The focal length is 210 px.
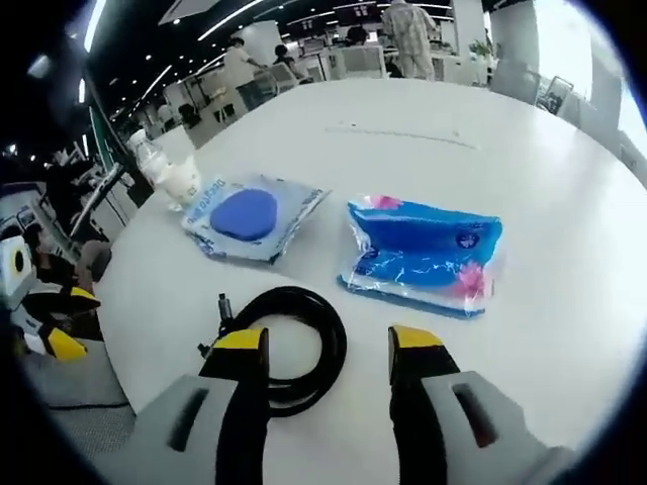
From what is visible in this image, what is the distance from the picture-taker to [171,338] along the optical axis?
172mm

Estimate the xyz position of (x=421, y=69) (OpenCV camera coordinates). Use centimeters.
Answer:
(106.8, -193.7, 167.2)

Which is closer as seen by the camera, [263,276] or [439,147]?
[263,276]

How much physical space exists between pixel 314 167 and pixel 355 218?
164 millimetres

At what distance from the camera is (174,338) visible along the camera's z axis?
0.17 m

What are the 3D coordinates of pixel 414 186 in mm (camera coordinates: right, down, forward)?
(105, -64, 236)

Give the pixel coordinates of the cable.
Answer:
(293,344)

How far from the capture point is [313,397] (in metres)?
0.12

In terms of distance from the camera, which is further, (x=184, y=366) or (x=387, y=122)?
(x=387, y=122)

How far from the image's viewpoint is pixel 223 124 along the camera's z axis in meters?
3.71

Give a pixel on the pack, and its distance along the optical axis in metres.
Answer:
(425, 253), 0.164 metres

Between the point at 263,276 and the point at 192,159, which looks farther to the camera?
the point at 192,159

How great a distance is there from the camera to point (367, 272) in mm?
174

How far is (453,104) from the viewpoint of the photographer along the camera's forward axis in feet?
1.32

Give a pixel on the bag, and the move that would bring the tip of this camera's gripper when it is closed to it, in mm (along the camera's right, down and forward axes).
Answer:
[248, 217], offset (-106, -82, 116)

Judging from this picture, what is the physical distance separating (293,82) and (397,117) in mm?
2709

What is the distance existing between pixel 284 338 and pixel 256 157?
13.69 inches

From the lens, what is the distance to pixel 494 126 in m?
0.31

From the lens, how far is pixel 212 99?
142.27 inches

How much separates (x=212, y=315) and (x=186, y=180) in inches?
8.67
